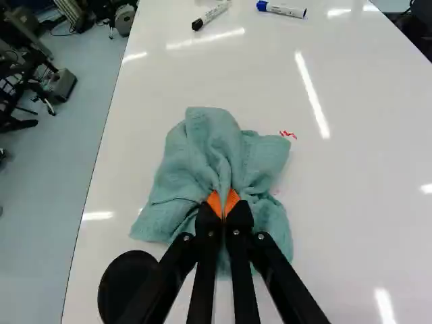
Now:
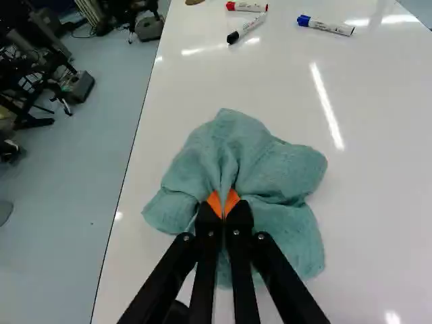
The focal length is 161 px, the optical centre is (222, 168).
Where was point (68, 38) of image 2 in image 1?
[47, 37]
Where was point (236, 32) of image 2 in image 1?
[200, 20]
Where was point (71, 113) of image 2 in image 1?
[54, 113]
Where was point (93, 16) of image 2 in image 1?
[72, 13]
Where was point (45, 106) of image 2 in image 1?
[28, 107]
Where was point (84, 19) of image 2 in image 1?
[63, 17]
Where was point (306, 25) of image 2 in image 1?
[264, 9]
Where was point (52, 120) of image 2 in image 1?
[36, 121]
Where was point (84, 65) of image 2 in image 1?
[65, 63]
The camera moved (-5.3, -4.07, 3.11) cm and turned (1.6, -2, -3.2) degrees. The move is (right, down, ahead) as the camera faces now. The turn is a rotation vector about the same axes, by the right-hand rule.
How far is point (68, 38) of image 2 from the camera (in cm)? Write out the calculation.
Same point in image 1: (47, 37)
Lens distortion: too large to triangulate
Depth by eye ≈ 267.4 cm
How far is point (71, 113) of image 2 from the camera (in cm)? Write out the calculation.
Same point in image 1: (54, 113)
Lens distortion: too large to triangulate
Depth by eye ≈ 167.3 cm
